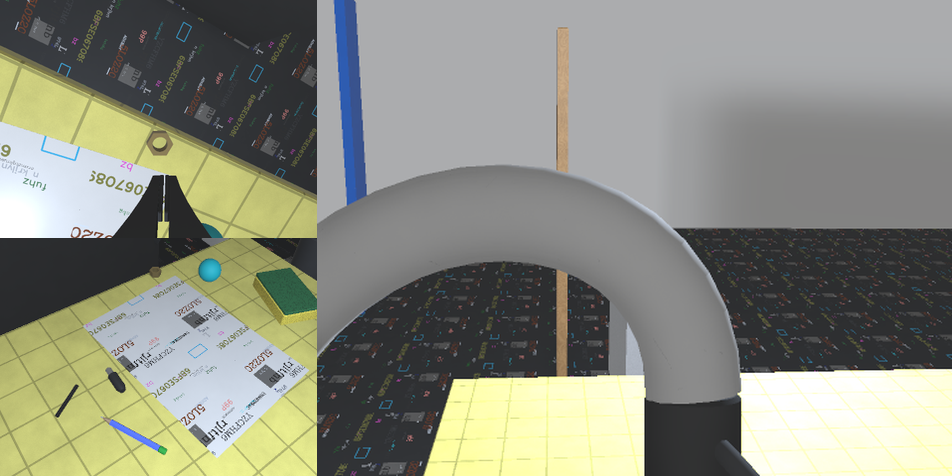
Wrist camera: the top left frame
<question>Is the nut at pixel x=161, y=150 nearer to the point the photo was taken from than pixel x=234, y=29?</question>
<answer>Yes.</answer>
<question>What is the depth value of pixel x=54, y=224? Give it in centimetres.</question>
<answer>19.8</answer>
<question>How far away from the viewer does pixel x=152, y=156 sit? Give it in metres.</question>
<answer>0.195</answer>
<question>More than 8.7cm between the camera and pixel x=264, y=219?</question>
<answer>Yes.</answer>
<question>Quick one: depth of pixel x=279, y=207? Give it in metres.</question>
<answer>0.213</answer>
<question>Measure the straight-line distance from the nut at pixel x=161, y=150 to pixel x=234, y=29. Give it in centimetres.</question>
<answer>68.4</answer>
